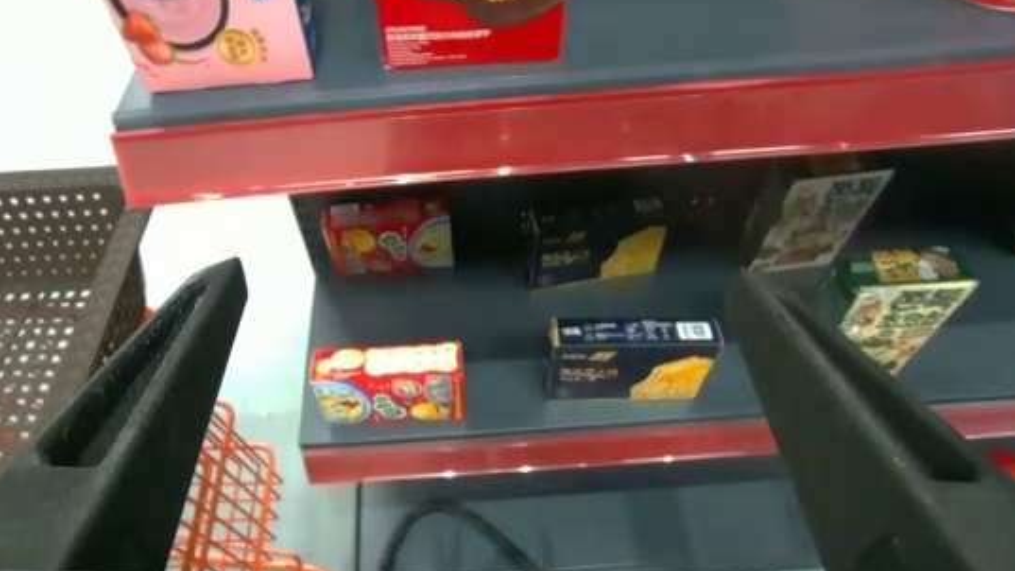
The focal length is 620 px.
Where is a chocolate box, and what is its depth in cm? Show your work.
Position in the image: (639, 360)
Edge pixels: (551, 358), (713, 360)
Size in pixels = √((713 - 551)² + (360 - 358)²) = 162 px
Real size ≈ 16.8 cm
Depth = focal length × real size / size in pixels = 620 × 16.8 / 162 = 64.3 cm
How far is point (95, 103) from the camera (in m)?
2.04
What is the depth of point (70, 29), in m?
2.35
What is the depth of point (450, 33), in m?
0.33
